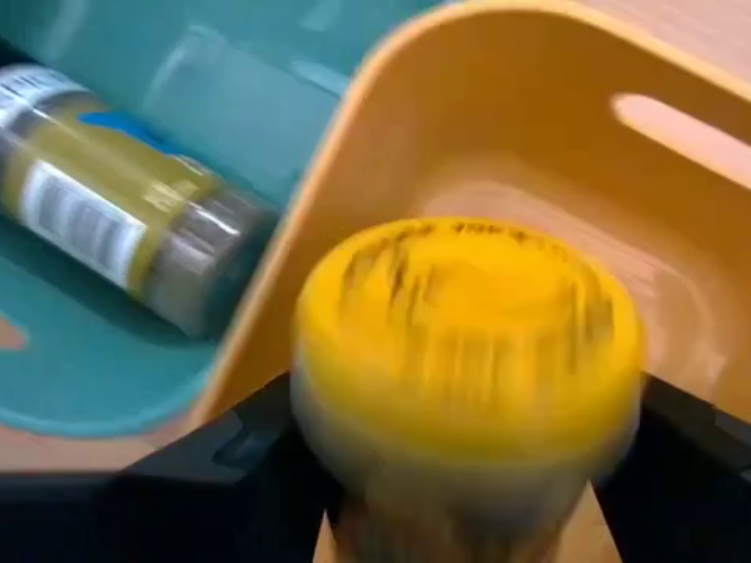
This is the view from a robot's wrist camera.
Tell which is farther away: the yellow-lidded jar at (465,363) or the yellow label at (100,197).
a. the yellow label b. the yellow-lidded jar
a
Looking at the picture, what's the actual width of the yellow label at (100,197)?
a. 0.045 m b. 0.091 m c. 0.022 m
a
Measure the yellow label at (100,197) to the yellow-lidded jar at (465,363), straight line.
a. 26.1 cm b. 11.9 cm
b
